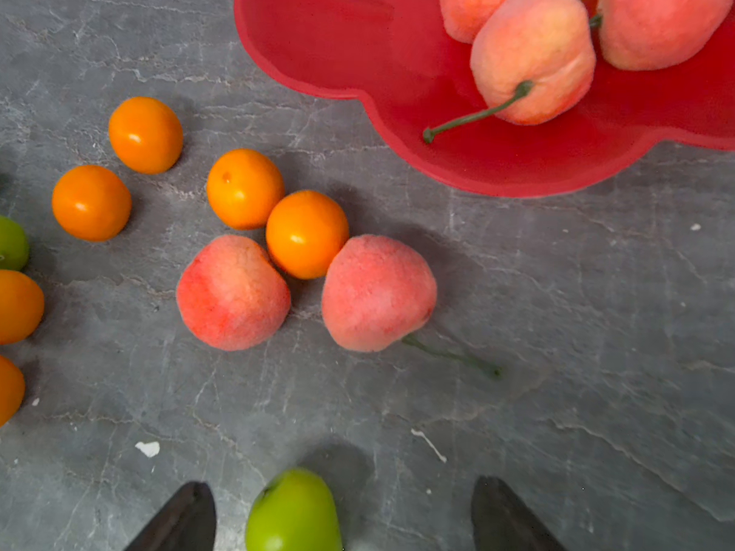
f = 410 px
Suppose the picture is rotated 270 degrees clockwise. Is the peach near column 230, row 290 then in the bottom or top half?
Bottom
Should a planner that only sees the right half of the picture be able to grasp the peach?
No
